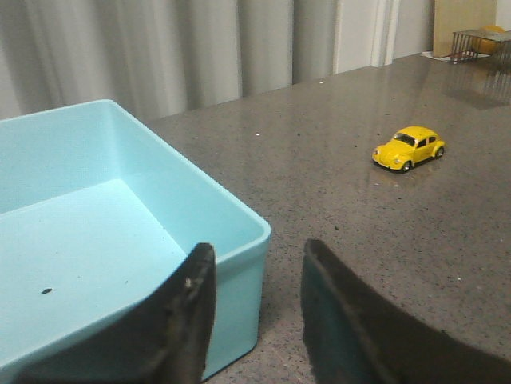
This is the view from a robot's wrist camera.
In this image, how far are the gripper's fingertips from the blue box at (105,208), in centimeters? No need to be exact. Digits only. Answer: 36
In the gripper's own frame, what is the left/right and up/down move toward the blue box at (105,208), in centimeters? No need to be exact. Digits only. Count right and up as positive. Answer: -16, -11
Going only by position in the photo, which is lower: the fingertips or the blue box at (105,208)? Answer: the fingertips
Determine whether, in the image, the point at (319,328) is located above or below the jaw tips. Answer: below
